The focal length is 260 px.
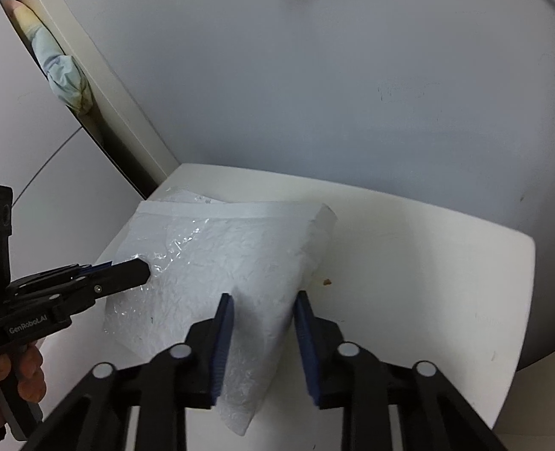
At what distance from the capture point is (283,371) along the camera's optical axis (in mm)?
128

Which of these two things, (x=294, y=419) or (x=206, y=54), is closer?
(x=294, y=419)

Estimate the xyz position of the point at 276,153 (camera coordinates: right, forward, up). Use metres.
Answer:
(0.000, 0.257, 0.072)

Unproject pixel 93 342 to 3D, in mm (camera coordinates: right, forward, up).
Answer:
(-180, 191, -112)

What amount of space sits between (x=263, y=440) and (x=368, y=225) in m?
0.15

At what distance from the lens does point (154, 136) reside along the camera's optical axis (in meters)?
0.34

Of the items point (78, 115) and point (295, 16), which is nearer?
point (295, 16)

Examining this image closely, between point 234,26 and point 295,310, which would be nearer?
point 295,310

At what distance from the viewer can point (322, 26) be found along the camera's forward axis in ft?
0.43

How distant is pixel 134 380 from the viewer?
63mm

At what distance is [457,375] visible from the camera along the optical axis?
0.10 meters

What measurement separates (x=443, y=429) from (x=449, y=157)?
0.560 feet

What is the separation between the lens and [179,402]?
5.7 centimetres

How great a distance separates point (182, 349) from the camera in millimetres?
75

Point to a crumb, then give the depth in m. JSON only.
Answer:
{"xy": [325, 282], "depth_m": 0.159}

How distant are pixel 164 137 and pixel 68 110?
0.528 feet

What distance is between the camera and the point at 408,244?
0.502 ft

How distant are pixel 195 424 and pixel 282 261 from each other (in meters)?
0.11
